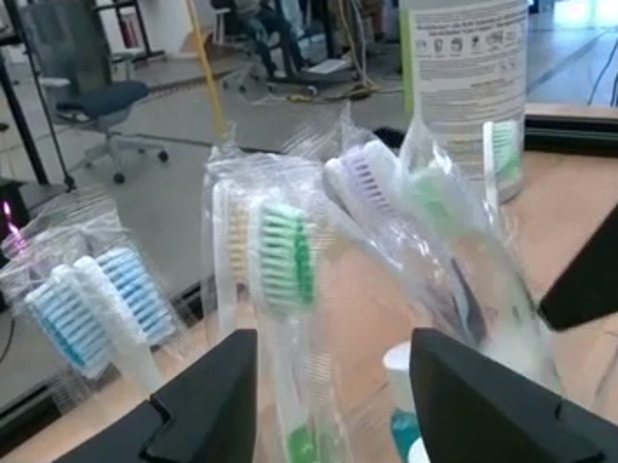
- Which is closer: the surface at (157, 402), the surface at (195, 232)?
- The surface at (157, 402) is in front.
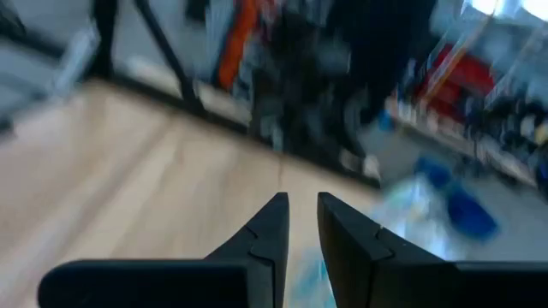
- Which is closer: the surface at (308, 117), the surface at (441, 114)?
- The surface at (308, 117) is in front.
